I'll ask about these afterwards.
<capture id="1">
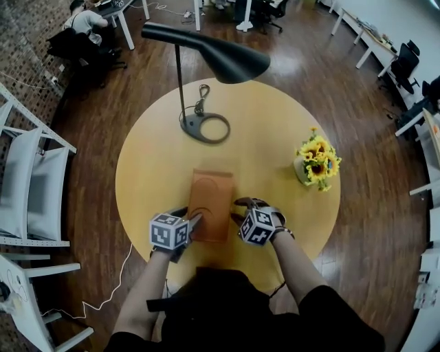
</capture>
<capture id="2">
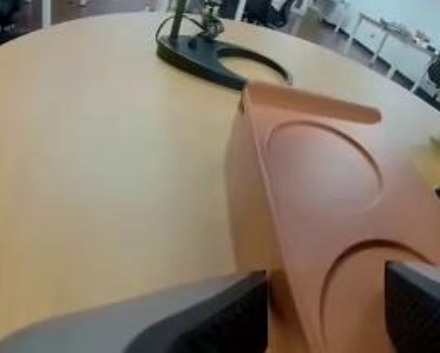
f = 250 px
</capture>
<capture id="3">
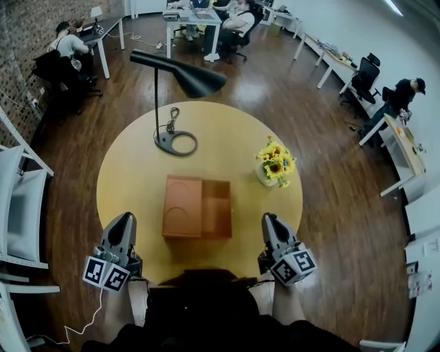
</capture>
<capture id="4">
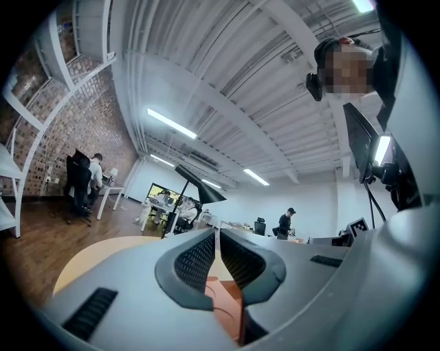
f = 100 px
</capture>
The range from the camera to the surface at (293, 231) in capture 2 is 10 cm.
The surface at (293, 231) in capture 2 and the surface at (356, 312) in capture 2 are 4 cm apart.
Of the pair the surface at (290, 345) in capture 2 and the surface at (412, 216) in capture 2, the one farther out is the surface at (412, 216) in capture 2.
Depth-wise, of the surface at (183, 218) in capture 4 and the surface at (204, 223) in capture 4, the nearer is the surface at (183, 218) in capture 4.
